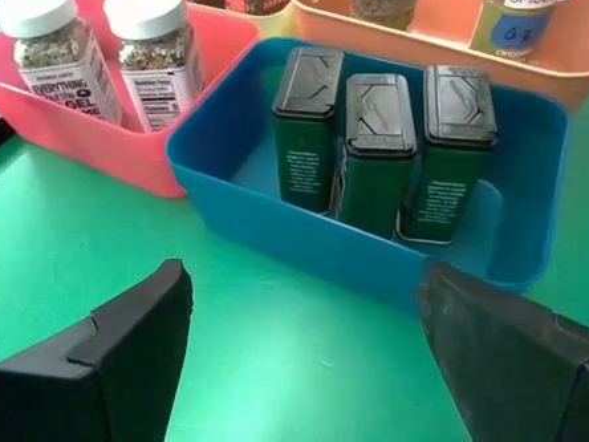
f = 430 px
> If the camera had to face the blue bin at [533, 163] squarely, which way would it rotate, right or left?
Right
> Suppose the lens faces north horizontally: is the blue bin at [533, 163] more to the west or east of the image centre?
East
